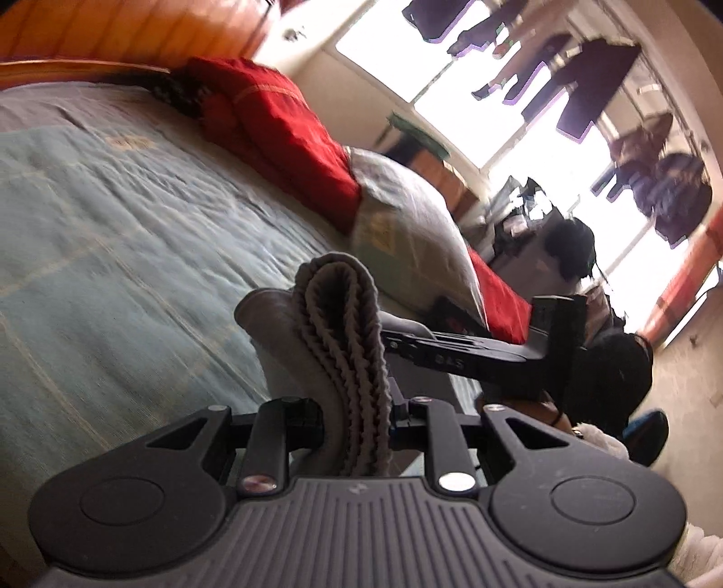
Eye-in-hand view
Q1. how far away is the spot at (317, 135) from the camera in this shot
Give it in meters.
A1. I'd say 0.933 meters.

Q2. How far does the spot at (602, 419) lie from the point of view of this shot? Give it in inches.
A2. Close to 32.7 inches.

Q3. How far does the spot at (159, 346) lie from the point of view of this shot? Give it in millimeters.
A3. Close to 253 millimeters.

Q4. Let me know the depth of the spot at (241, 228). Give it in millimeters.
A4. It's 503 millimeters away.

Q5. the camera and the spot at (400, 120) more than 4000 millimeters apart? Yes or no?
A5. no

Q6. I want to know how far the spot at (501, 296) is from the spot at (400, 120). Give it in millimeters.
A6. Approximately 1296 millimeters.

